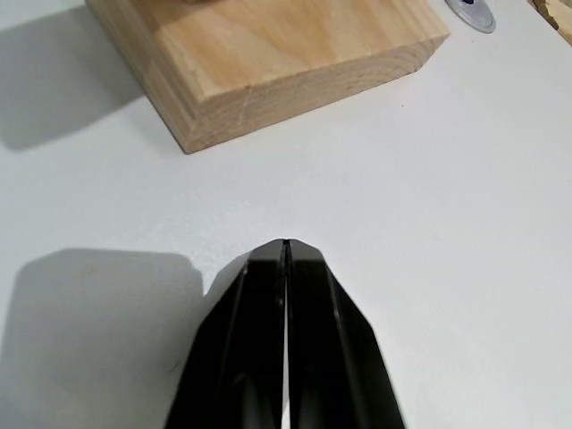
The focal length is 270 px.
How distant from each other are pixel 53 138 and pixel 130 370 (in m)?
0.076

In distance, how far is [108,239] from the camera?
0.274ft

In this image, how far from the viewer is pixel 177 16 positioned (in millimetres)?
83

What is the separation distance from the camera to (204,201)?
9.7cm

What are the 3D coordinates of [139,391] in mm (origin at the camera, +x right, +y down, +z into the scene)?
(-41, 45, 76)

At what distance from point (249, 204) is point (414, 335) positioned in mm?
86

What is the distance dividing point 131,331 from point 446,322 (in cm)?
12.3

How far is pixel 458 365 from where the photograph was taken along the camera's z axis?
11.5 centimetres

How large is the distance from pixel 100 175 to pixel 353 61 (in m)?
0.103

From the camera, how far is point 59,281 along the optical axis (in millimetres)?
77

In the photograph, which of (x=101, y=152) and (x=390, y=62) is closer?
(x=101, y=152)

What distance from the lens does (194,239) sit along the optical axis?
92mm

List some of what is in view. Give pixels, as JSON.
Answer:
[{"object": "small metal disc", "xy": [471, 12]}]

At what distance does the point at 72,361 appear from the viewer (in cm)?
7.3

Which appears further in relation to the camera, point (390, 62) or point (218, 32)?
point (390, 62)

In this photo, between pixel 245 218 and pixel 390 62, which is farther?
pixel 390 62

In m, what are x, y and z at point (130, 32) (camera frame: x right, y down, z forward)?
(-0.052, -0.066, 0.090)

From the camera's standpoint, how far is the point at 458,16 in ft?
0.658
